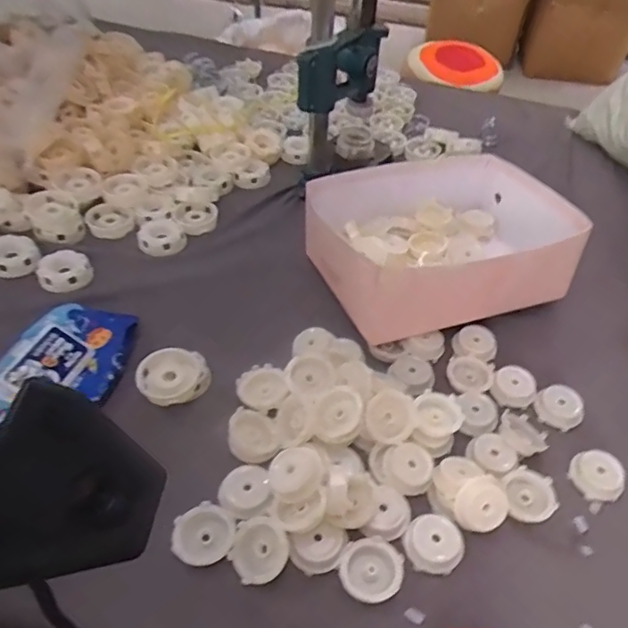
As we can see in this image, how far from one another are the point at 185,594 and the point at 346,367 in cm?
26.5

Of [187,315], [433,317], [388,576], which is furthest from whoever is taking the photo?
[187,315]

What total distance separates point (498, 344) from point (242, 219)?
414mm

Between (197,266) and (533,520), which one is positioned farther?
(197,266)

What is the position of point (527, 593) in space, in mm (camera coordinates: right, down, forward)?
(192, 252, 446)

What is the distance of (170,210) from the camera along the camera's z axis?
0.795 m

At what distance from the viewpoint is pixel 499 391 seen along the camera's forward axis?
59.2 centimetres

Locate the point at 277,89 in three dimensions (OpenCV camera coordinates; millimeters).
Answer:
(-69, -442, 1084)

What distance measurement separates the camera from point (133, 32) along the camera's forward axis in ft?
3.607

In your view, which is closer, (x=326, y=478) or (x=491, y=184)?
(x=326, y=478)

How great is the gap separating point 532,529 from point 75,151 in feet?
2.460

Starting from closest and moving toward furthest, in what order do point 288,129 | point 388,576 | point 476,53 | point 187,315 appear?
point 388,576 → point 187,315 → point 288,129 → point 476,53

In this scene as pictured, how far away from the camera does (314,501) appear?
471mm

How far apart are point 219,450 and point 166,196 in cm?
40.5

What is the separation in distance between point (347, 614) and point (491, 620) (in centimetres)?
12.6

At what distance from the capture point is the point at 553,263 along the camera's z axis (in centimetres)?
63.0

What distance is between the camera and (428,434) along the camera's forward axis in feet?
1.720

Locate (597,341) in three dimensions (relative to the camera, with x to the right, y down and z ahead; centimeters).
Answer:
(36.8, 3.5, 66.0)

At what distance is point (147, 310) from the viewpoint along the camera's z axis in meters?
0.706

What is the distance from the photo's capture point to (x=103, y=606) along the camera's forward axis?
1.424 ft

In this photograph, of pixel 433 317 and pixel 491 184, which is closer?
pixel 433 317

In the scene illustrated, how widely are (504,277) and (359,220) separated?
24.0 cm

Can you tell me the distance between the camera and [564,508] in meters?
0.502
